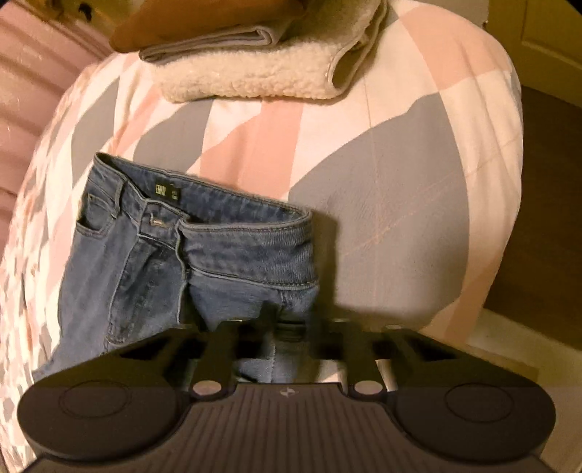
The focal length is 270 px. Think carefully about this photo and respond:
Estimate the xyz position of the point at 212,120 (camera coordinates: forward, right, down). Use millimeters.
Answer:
(262, -83, -136)

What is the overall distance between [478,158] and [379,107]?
3.38 inches

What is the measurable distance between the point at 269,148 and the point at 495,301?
0.226m

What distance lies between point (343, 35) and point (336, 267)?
19.6cm

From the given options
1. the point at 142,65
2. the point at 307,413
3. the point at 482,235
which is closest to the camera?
the point at 307,413

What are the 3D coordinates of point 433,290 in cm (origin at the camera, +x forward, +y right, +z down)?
(14.5, 8.6, 2.6)

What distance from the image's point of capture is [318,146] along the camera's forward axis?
0.655 feet

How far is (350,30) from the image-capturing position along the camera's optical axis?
0.180 m

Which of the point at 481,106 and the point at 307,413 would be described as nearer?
the point at 307,413

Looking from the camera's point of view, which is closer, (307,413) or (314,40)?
(307,413)

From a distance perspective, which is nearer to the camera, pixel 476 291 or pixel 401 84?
pixel 476 291

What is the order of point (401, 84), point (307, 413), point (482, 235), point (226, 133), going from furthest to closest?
point (226, 133), point (401, 84), point (482, 235), point (307, 413)

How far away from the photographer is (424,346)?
0.076 m

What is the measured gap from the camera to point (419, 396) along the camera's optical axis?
0.166 ft

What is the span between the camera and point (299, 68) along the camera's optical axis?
0.172m

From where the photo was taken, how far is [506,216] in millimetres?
155

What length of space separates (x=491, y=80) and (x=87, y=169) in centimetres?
59.5

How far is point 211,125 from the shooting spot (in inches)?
10.38

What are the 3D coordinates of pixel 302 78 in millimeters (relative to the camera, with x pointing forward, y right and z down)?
(171, 10, -123)

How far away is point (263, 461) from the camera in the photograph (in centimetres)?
3.6

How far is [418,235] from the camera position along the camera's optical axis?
0.495 feet

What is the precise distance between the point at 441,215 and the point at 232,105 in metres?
0.220

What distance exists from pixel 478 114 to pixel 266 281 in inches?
7.89
